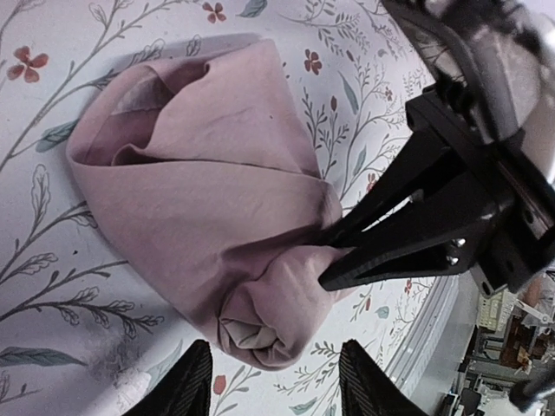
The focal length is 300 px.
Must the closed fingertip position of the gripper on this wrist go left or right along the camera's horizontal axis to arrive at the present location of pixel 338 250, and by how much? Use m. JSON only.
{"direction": "right", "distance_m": 0.028}

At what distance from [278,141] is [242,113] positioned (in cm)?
2.2

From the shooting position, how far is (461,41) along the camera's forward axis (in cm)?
4.2

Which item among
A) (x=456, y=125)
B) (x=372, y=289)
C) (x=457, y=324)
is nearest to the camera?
(x=456, y=125)

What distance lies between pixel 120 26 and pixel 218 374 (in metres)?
0.152

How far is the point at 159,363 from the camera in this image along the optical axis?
100mm

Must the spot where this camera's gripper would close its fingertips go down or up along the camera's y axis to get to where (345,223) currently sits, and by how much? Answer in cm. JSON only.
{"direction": "up", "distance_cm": 4.3}

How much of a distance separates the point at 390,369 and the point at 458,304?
12.64 inches

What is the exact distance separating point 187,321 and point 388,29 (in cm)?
29.4

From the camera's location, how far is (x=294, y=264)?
118mm

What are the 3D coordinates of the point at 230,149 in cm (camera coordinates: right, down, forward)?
(-1.6, -2.0, 10.6)

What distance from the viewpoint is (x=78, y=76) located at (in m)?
0.079

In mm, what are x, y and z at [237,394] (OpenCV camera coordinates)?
(-19, 95, 126)

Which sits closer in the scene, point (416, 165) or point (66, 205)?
point (66, 205)

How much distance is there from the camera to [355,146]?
7.53 inches

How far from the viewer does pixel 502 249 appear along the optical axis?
0.332 ft

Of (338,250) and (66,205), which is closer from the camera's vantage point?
(66,205)

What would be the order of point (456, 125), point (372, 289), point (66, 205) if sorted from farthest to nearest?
point (372, 289), point (456, 125), point (66, 205)

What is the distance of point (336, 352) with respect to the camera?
7.24 inches

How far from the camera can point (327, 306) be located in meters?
0.127

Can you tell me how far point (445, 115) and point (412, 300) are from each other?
231 mm

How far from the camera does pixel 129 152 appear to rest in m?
0.083

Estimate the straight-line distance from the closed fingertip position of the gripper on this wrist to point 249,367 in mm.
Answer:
50

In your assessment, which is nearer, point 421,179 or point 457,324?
point 421,179

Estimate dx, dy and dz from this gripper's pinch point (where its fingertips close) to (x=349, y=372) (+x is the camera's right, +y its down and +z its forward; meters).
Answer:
(0.022, -0.001, -0.016)

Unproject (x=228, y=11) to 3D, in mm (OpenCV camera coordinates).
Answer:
(-22, -91, 119)
